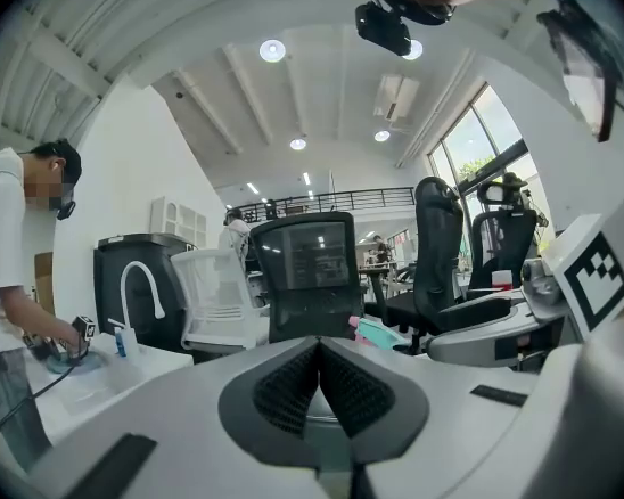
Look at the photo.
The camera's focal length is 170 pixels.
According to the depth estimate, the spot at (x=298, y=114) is 4.5 m from the camera.
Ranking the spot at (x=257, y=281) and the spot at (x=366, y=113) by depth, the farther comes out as the spot at (x=366, y=113).
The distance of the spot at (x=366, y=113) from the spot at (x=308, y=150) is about 2.3 m.
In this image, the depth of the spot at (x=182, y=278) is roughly 0.8 m.
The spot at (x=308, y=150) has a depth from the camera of 5.7 m.
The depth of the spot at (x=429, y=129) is 3.8 m.
